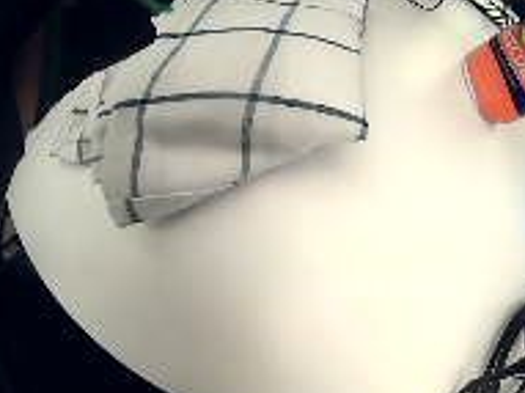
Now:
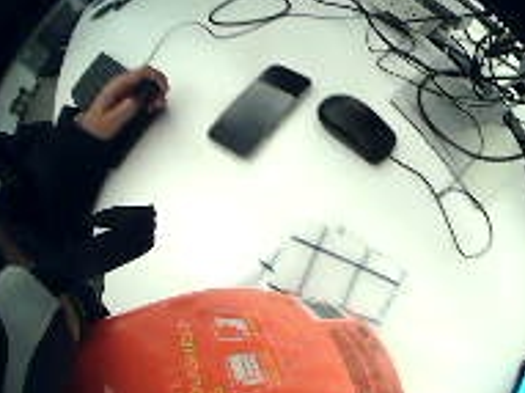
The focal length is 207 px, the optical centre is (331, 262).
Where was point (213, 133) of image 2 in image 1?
out of view
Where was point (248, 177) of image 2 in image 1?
out of view
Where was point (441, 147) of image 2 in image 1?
out of view
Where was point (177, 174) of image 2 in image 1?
out of view
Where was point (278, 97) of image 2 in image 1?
out of view
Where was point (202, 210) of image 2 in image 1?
out of view
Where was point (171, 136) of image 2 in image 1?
out of view
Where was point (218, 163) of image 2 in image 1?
out of view
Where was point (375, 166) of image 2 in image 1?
out of view
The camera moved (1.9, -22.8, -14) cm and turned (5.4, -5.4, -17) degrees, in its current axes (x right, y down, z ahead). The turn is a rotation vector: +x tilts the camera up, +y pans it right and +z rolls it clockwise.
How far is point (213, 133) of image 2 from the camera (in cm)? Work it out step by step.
In image 1: out of view, so can't triangulate
Depth by eye: about 21.2 cm
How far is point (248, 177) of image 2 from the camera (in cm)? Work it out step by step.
In image 1: out of view, so can't triangulate
Depth by eye: about 23.1 cm
